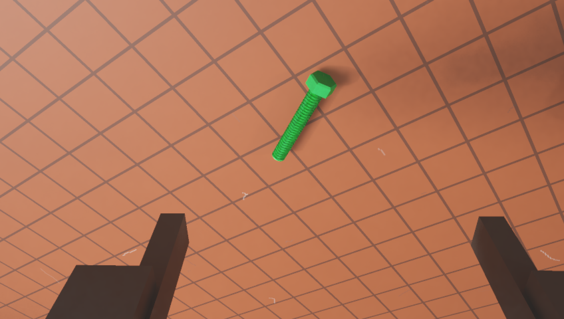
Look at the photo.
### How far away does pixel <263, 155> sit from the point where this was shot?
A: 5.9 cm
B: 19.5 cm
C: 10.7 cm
B: 19.5 cm

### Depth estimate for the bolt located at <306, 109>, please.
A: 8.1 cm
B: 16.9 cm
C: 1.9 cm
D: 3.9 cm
B: 16.9 cm

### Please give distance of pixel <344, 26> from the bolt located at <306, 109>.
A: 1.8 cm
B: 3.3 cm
B: 3.3 cm

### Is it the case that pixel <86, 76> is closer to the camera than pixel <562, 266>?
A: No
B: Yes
B: Yes

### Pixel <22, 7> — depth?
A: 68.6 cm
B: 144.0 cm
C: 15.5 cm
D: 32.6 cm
C: 15.5 cm

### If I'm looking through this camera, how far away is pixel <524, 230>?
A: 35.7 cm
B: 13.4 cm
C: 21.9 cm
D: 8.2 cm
C: 21.9 cm

